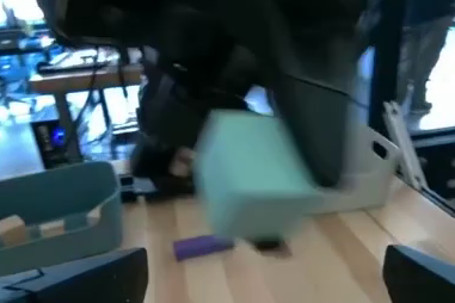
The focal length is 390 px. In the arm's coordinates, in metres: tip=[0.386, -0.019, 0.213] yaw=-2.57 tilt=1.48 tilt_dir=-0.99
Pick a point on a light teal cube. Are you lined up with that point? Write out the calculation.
Light teal cube: pixel (258, 193)
Going straight down, the gripper lands at: (265, 264)
Gap right in the picture: about -0.001 m
Gap up in the picture: about 0.004 m
Picture right, in the arm's axes = (cos(yaw), sin(yaw)) = (cos(-2.57), sin(-2.57)) = (-0.841, -0.541)
Picture up, in the arm's axes = (-sin(yaw), cos(yaw)) = (0.541, -0.841)
Move = gap right * picture right + gap up * picture up = -0.001 * (-0.841, -0.541) + 0.004 * (0.541, -0.841) = (0.003, -0.003) m
Target = tip + move = (0.386, -0.019) + (0.003, -0.003) = (0.389, -0.022) m
Length of the move = sqrt(0.003^2 + (-0.003)^2) = 0.004 m
Lined up (within 0.02 m)? 0.004 < 0.02, so yes
